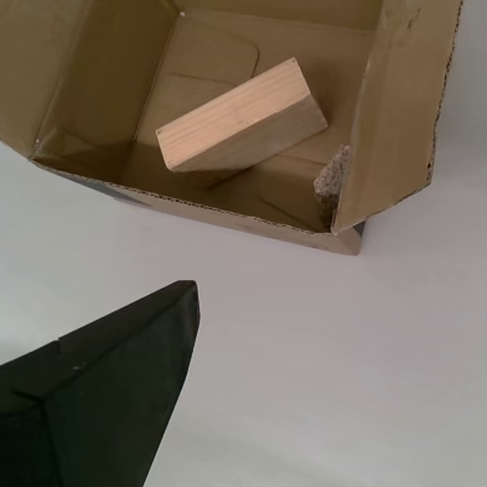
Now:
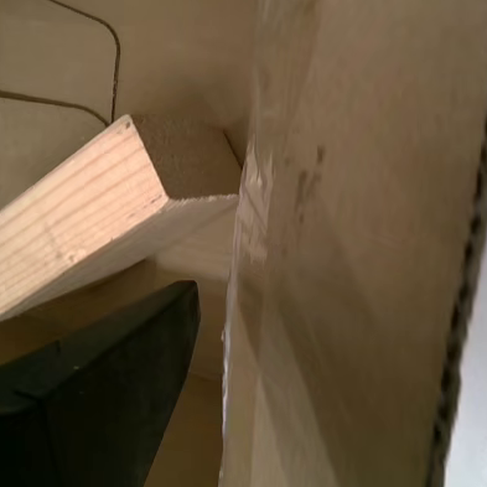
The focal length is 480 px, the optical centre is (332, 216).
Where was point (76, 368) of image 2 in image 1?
on the gripper
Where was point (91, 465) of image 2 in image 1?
on the gripper
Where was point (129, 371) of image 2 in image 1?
on the gripper
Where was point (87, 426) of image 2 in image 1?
on the gripper
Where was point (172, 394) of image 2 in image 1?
on the gripper
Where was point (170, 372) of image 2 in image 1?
on the gripper
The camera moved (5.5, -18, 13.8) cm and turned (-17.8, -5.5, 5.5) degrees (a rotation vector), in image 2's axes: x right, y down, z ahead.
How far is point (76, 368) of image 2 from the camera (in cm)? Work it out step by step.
Match in image 1: it moves with the camera, so can't triangulate
Depth ~ 6.3 cm
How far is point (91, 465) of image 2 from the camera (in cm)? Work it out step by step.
Match in image 1: it moves with the camera, so can't triangulate
Depth ~ 6.5 cm
